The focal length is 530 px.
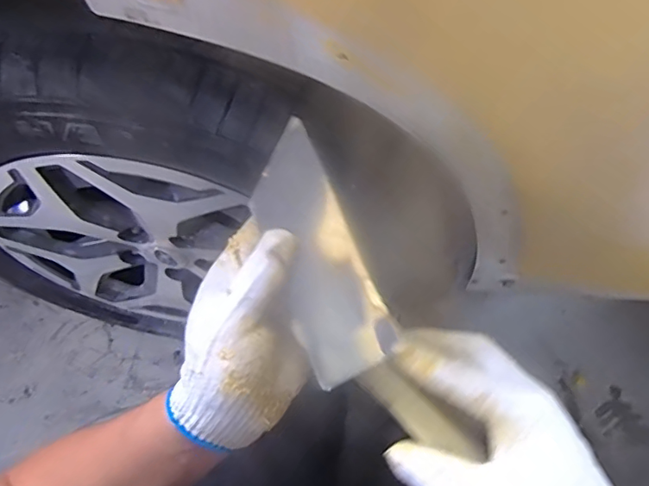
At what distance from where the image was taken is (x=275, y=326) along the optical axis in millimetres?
334

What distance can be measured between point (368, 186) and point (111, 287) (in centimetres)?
53.6

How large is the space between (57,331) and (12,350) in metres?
0.09

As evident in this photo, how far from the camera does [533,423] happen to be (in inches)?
11.36

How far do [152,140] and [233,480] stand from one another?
414mm

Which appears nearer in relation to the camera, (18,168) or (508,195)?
(508,195)

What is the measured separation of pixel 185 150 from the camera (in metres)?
0.49

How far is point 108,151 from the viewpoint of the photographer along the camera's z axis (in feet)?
1.66

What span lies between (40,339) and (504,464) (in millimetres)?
1026

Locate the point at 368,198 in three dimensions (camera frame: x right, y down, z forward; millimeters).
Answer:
(46, -46, 549)

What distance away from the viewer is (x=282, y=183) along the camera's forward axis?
31.8 centimetres

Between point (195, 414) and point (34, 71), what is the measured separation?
332mm

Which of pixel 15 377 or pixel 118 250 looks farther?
pixel 15 377

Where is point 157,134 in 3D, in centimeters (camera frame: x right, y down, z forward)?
(-14.9, -9.7, 47.8)

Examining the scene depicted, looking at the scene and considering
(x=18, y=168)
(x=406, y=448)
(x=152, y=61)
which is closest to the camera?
(x=406, y=448)

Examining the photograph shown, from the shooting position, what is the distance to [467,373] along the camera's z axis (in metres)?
0.31

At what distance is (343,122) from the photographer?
509 millimetres

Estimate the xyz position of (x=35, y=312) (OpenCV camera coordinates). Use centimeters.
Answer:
(-59.3, 14.3, 110.2)

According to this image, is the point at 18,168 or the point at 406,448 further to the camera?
the point at 18,168

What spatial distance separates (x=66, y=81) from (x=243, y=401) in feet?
1.06

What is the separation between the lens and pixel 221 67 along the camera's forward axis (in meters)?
0.47

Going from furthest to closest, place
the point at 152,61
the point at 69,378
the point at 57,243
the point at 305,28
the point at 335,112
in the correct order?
the point at 69,378 > the point at 57,243 > the point at 335,112 > the point at 152,61 > the point at 305,28

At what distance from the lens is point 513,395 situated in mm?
296
